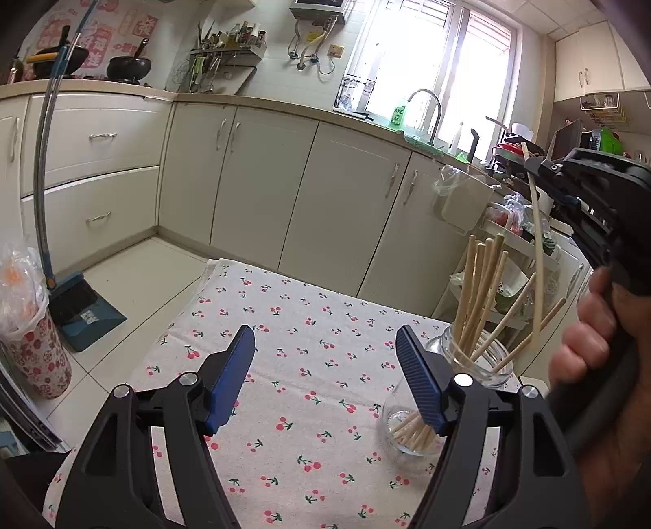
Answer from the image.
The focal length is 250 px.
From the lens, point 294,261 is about 110.2 cm away.
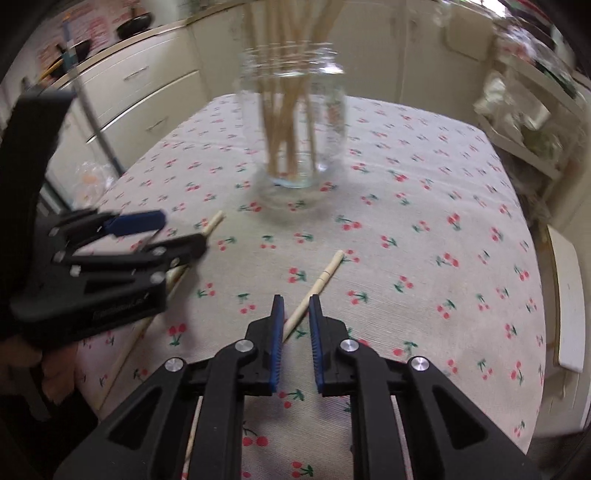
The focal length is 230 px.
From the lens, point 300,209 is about 17.7 cm away.
